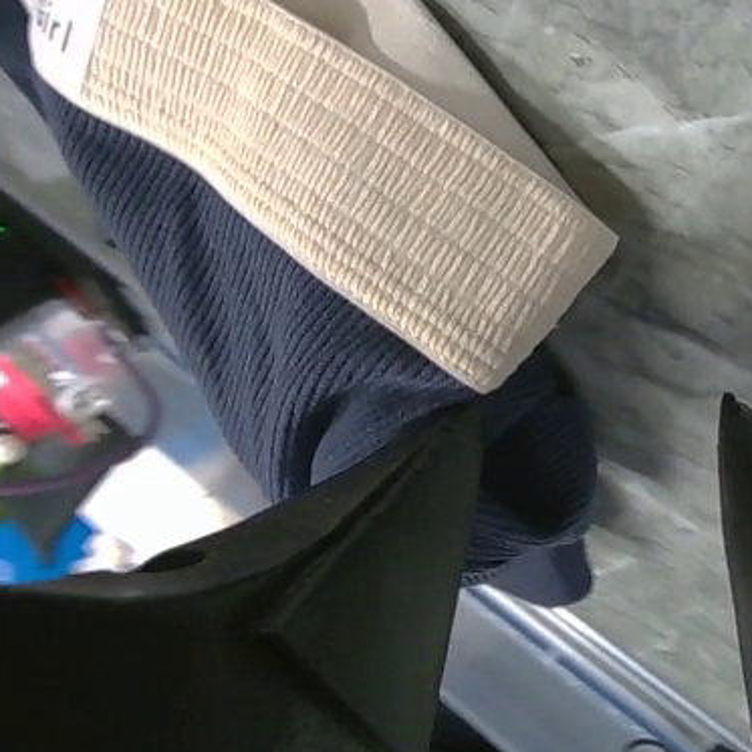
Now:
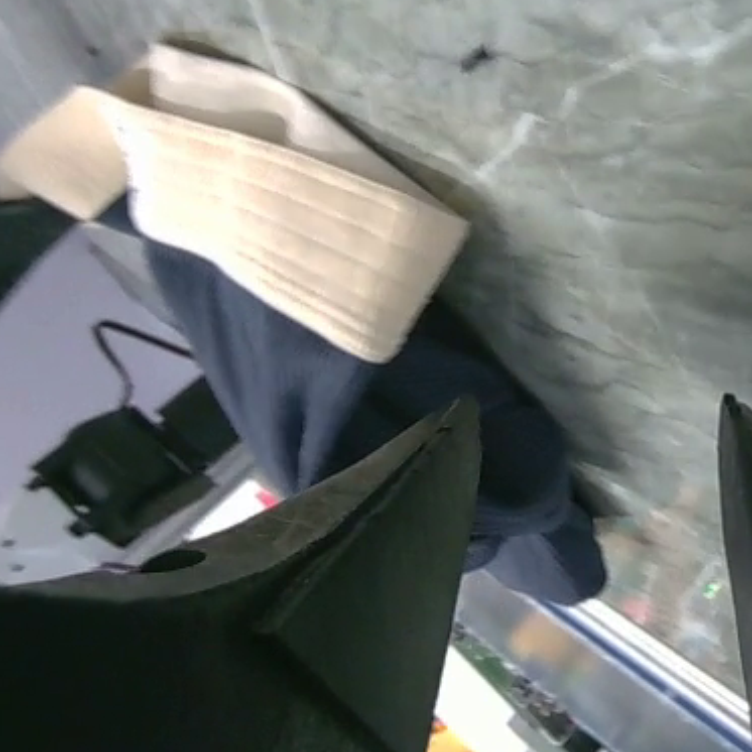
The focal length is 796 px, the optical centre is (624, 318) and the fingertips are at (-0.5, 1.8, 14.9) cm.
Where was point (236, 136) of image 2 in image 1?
[279, 11]
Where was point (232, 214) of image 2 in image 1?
[256, 123]
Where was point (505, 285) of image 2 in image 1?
[622, 257]
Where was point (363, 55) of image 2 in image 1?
out of view
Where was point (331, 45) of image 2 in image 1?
out of view
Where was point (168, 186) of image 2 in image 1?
[129, 39]
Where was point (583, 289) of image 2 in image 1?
out of view
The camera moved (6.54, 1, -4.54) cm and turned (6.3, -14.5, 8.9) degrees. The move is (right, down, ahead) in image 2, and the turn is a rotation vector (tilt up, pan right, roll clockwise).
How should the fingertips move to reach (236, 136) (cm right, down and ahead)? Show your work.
Same point in image 1: (279, 11)
Lens distortion: small
With the camera's turn undone = (279, 11) rotated by (-6.3, 14.5, -8.9) degrees = (474, 163)
Parallax in x = 474 - 236 = 238 px
Pixels from centre = 474 - 624 = -150 px
Depth = (focal length * move right - pixels from centre * move ahead) / parallax = (796 * 6.54 - (-150) * (-4.54)) / 238 = (5205.84 - 681) / 238 = 4524.84 / 238 = 19.0 cm
Right of the camera = (x - centre x) * depth / focal length = (236 - 624) * 19.0 / 796 = -9.3 cm
Down from the camera = (y - centre y) * depth / focal length = (136 - 318) * 19.0 / 796 = -4.3 cm
From the fingertips = (right, down, depth) - fingertips = (-9.3, -4.3, 19.0) - (-0.5, 1.8, 14.9) = (-8.8, -6.1, 4.1) cm
Between the fingers? no
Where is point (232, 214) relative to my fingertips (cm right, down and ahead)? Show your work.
Same point in image 1: (256, 123)
Lens distortion: small
With the camera's turn undone = (256, 123) rotated by (-6.3, 14.5, -8.9) degrees = (466, 264)
Parallax in x = 466 - 232 = 234 px
Pixels from centre = 466 - 624 = -158 px
Depth = (focal length * move right - pixels from centre * move ahead) / parallax = (796 * 6.54 - (-158) * (-4.54)) / 234 = (5205.84 - 717.32) / 234 = 4488.52 / 234 = 19.2 cm
Right of the camera = (x - centre x) * depth / focal length = (232 - 624) * 19.2 / 796 = -9.5 cm
Down from the camera = (y - centre y) * depth / focal length = (214 - 318) * 19.2 / 796 = -2.5 cm
From the fingertips = (right, down, depth) - fingertips = (-9.5, -2.5, 19.2) - (-0.5, 1.8, 14.9) = (-9.0, -4.3, 4.3) cm
Between the fingers? no
